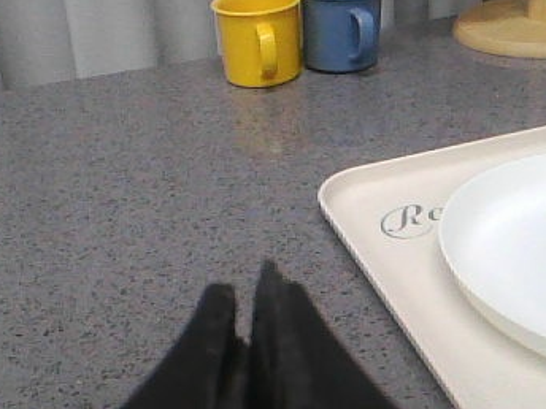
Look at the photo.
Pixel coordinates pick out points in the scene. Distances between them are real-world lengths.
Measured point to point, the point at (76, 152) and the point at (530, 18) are 17 in apart.
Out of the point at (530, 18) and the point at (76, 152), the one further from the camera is the point at (530, 18).
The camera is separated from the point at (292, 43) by 26 in.
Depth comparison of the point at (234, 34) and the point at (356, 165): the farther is the point at (234, 34).
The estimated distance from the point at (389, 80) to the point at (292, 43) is 3 in.
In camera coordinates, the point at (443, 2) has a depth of 31 in.
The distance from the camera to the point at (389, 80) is 26 in.
